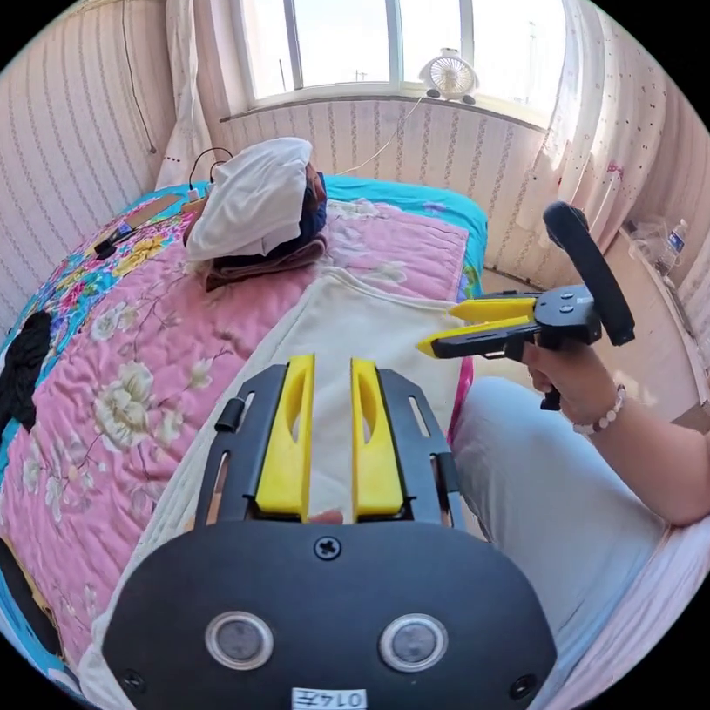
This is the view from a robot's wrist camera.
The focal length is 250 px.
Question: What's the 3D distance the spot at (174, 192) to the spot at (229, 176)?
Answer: Around 42.9 inches.

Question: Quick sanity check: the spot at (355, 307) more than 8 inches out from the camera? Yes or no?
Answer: Yes.

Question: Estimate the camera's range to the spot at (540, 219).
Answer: Around 45.9 inches.

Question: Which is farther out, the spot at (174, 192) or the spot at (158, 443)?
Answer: The spot at (174, 192).

